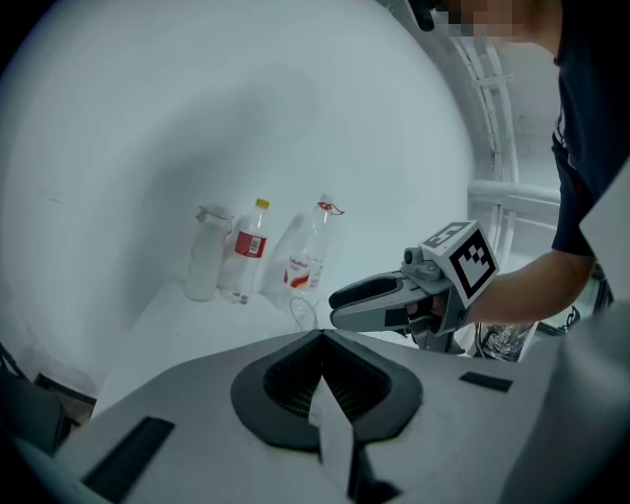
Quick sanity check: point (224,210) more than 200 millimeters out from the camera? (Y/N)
Y

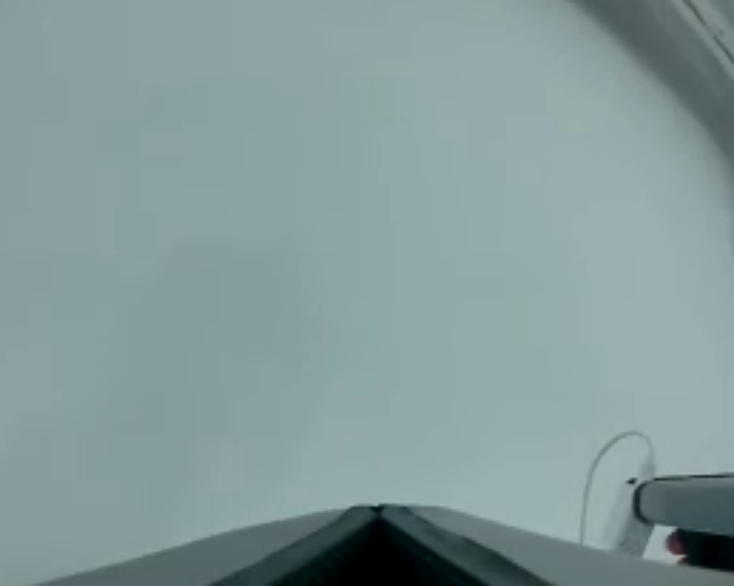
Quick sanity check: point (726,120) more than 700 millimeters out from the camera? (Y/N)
Y

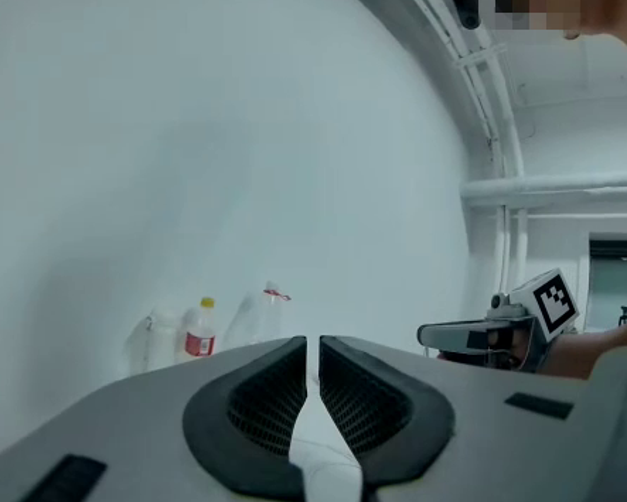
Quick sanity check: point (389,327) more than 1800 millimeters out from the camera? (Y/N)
N

